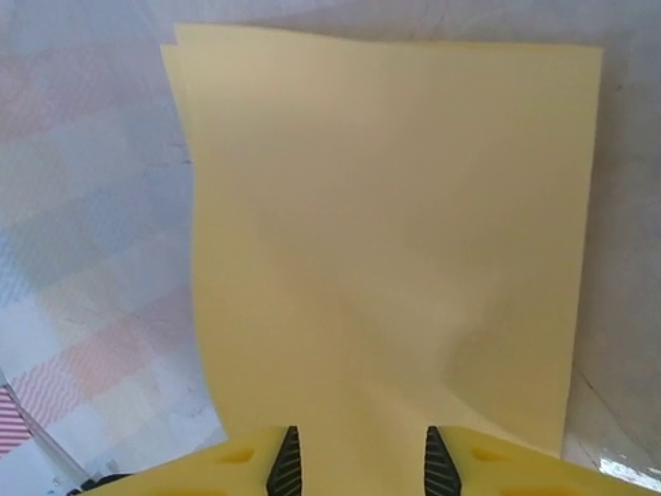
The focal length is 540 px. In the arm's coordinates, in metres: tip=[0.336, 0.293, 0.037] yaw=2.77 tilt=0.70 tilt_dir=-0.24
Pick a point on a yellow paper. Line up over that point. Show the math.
Yellow paper: pixel (389, 214)
Spot straight below the gripper: (429, 383)
Offset right in the image ~ -0.010 m
Offset up in the image ~ 0.035 m
Image right, in the arm's axes = (cos(yaw), sin(yaw)) = (cos(2.77), sin(2.77)) = (-0.932, 0.363)
Image up, in the arm's axes = (-sin(yaw), cos(yaw)) = (-0.363, -0.932)
Move = offset right * image right + offset up * image up = -0.010 * (-0.932, 0.363) + 0.035 * (-0.363, -0.932) = (-0.003, -0.036) m
Target = tip + move = (0.336, 0.293) + (-0.003, -0.036) = (0.333, 0.257) m
Distance to move = sqrt((-0.003)**2 + (-0.036)**2) = 0.036 m
Already lined up (within 0.02 m)? 0.036 >= 0.02, so no
